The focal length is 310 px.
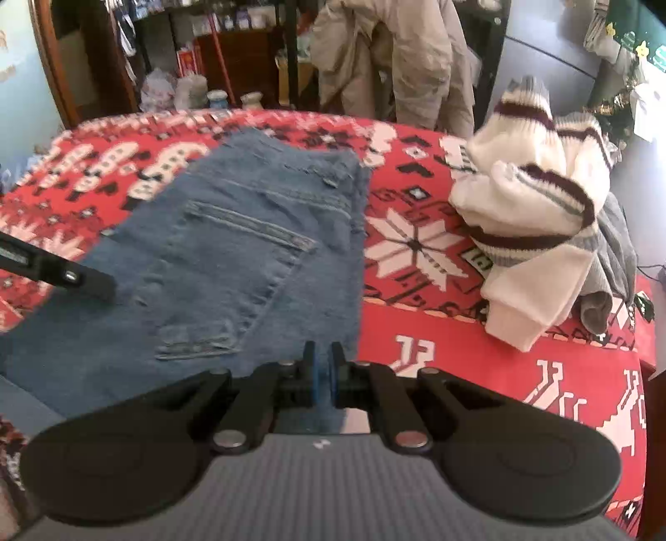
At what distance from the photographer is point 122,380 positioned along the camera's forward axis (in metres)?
0.161

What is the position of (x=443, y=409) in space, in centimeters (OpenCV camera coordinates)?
(2.9, 3.3, 6.5)

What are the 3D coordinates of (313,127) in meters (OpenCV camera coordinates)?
(-0.011, -0.202, 0.390)

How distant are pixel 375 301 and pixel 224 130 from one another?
13.25 inches

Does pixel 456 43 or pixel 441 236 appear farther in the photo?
pixel 456 43

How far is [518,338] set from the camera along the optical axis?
6.99 inches

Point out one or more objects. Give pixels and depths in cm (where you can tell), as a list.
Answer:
- grey garment [616,258]
- jeans [233,258]: 21.7 cm

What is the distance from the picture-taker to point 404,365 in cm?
18.9

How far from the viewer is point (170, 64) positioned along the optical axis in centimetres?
173.0

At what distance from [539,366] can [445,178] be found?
22.4cm

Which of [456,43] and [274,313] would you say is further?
[456,43]

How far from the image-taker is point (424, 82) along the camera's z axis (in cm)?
74.3

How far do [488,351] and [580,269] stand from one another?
0.288 ft

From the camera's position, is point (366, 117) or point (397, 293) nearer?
point (397, 293)

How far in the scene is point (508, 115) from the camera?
0.661 feet

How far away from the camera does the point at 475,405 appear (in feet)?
0.218

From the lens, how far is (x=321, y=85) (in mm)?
1013

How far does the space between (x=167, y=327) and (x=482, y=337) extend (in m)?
0.220
